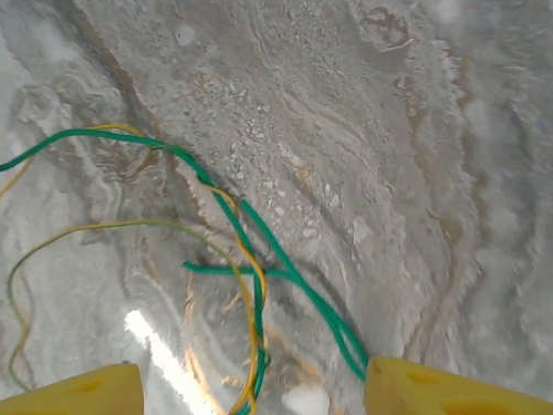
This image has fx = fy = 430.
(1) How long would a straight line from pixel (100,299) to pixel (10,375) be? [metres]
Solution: It's about 0.071 metres.
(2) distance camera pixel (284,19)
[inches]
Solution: The depth is 7.7 inches.
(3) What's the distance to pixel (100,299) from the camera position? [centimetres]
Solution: Roughly 20.8 centimetres.
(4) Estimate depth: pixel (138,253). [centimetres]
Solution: That's 20.5 centimetres.
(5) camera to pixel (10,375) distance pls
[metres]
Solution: Depth: 0.218 metres.
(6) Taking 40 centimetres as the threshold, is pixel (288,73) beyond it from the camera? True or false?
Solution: false
